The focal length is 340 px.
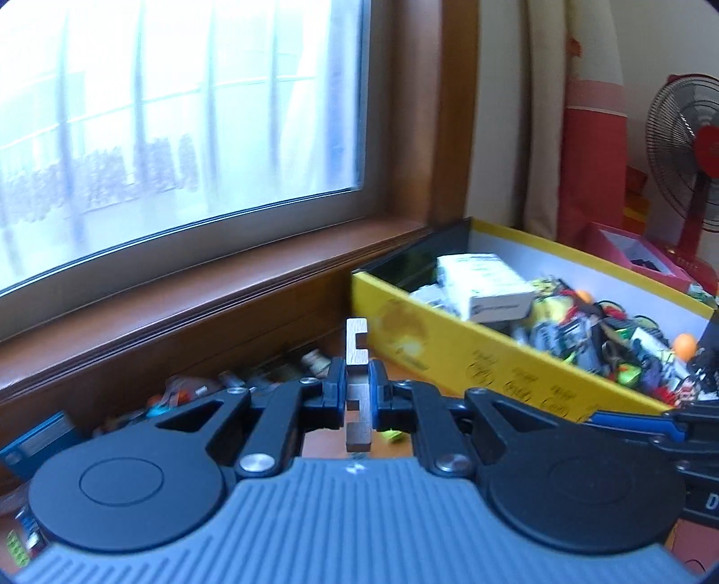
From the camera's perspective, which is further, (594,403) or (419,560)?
(594,403)

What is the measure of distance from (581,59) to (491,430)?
0.841 meters

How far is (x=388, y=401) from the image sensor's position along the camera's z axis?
0.096m

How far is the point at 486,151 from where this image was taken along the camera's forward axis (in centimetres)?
61.6

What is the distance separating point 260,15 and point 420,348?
1.490 feet

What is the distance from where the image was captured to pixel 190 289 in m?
0.317

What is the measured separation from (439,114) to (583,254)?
0.324 m

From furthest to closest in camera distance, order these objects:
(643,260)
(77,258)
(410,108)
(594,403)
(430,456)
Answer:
(643,260), (410,108), (77,258), (594,403), (430,456)

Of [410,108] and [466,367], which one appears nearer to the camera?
[466,367]

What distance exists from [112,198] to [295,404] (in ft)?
1.141

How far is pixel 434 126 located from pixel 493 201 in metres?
0.342

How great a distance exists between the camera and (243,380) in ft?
1.063

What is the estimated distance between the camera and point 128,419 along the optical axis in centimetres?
23.0

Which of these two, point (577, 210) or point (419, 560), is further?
point (577, 210)

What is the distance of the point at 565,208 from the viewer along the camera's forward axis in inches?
26.97

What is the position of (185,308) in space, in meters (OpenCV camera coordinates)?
(-0.161, 0.022, 0.285)

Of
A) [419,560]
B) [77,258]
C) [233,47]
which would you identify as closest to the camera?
[419,560]

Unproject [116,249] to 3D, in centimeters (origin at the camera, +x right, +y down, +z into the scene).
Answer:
(-25.8, -4.0, 29.1)

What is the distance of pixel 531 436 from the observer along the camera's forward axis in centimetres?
6.2

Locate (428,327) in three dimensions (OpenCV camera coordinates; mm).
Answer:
(70, 40, 316)

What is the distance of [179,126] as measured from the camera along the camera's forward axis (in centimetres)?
31.4

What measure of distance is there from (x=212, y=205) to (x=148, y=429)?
0.365m

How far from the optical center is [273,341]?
35.7 centimetres
